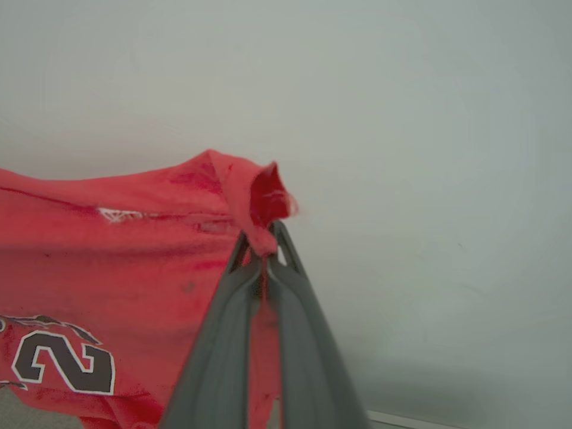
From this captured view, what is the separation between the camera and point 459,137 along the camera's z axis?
0.758 ft

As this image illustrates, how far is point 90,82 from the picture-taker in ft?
0.75

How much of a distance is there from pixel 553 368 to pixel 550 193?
27.2 centimetres

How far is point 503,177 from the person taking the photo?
0.804 feet

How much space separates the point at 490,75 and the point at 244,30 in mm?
173

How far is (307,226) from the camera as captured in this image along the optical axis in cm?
28.8

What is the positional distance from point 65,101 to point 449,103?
317mm

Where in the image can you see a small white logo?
(118, 213)

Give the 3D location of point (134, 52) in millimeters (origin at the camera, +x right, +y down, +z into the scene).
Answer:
(-118, -127, 214)

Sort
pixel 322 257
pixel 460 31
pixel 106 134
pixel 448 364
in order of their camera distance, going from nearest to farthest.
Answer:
pixel 460 31, pixel 106 134, pixel 322 257, pixel 448 364

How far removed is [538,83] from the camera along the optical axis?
20.6 centimetres

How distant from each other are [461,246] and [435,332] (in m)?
0.13

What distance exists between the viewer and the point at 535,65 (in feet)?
0.66

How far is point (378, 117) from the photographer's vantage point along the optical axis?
22.8 centimetres

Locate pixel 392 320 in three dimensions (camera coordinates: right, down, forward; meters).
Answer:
(0.124, 0.125, 0.352)

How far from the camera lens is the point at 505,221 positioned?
266 mm

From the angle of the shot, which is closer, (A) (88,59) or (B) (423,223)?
(A) (88,59)

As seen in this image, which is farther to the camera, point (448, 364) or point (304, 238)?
point (448, 364)
